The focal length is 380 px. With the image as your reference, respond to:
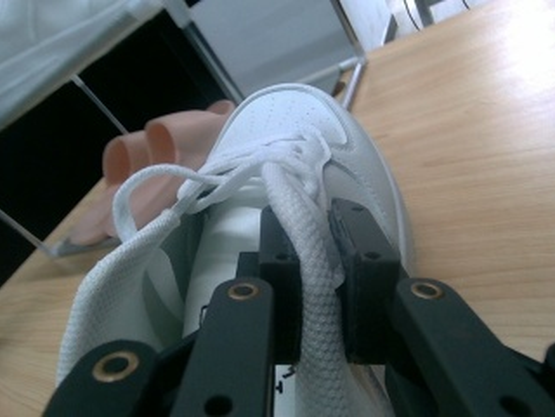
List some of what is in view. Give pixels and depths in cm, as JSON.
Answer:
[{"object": "white sneaker", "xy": [295, 165], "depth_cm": 12.8}]

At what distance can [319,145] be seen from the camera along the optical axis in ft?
0.527

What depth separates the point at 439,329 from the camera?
0.061 metres

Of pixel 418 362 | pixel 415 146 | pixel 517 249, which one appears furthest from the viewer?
pixel 415 146

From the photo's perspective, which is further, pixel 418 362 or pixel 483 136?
pixel 483 136

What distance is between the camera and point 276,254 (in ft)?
0.274

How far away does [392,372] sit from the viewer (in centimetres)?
7.4

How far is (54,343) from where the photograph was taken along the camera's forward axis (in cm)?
39.0

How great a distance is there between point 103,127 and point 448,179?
1.539 metres

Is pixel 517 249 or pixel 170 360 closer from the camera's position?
pixel 170 360

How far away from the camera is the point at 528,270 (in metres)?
0.185

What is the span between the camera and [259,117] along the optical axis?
0.663 ft

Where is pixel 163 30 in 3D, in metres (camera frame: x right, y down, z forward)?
(-0.429, -0.672, 1.415)

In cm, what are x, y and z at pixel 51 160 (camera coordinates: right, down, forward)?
(-81.3, -17.2, 134.6)

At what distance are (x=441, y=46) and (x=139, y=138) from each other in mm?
397

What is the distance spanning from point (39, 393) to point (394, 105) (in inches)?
16.76

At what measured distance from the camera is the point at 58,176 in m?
1.352

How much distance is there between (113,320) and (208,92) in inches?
64.01
